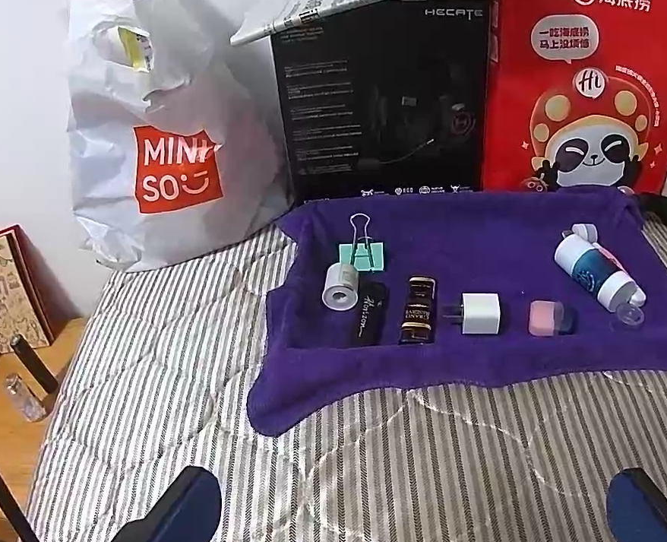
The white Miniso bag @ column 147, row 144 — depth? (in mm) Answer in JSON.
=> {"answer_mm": 409}
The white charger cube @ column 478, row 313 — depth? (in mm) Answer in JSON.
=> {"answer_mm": 341}
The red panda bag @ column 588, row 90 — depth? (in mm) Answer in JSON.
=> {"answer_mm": 403}
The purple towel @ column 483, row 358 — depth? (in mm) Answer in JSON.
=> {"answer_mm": 305}
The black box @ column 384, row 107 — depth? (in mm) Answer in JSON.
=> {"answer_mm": 452}
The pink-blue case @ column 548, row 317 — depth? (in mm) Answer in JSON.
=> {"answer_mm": 334}
